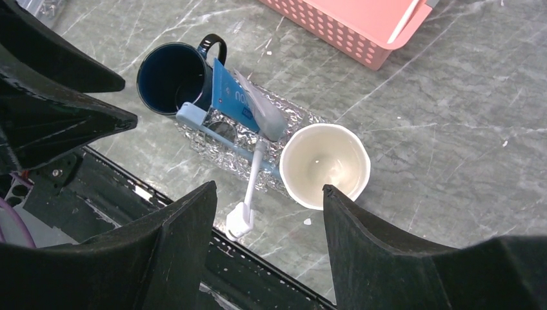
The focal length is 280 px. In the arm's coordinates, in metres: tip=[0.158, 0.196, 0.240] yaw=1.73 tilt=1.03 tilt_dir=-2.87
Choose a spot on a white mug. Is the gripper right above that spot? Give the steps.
White mug: at (325, 158)
Where the gripper would land: (297, 191)
Offset right in the picture ≈ 0.024 m
Offset up in the picture ≈ 0.039 m
Picture right, in the arm's axes = (cos(yaw), sin(yaw)) = (cos(1.73), sin(1.73)) = (-0.159, 0.987)
Picture up, in the arm's axes = (-sin(yaw), cos(yaw)) = (-0.987, -0.159)
Move = offset right * picture right + offset up * picture up = 0.024 * (-0.159, 0.987) + 0.039 * (-0.987, -0.159) = (-0.042, 0.017) m
Goal = tip + move = (0.158, 0.196) + (-0.042, 0.017) = (0.116, 0.213) m
Distance to move = sqrt((-0.042)^2 + 0.017^2) = 0.045 m
Lined up (within 0.02 m)? 0.045 >= 0.02, so no
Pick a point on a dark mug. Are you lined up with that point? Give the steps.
Dark mug: at (175, 71)
Where the gripper would land: (297, 191)
Offset right in the picture ≈ -0.173 m
Offset up in the picture ≈ 0.164 m
Picture right, in the arm's axes = (cos(yaw), sin(yaw)) = (cos(1.73), sin(1.73)) = (-0.159, 0.987)
Picture up, in the arm's axes = (-sin(yaw), cos(yaw)) = (-0.987, -0.159)
Move = offset right * picture right + offset up * picture up = -0.173 * (-0.159, 0.987) + 0.164 * (-0.987, -0.159) = (-0.134, -0.197) m
Goal = tip + move = (0.158, 0.196) + (-0.134, -0.197) = (0.024, -0.001) m
Distance to move = sqrt((-0.134)^2 + (-0.197)^2) = 0.238 m
Lined up (within 0.02 m)? 0.238 >= 0.02, so no
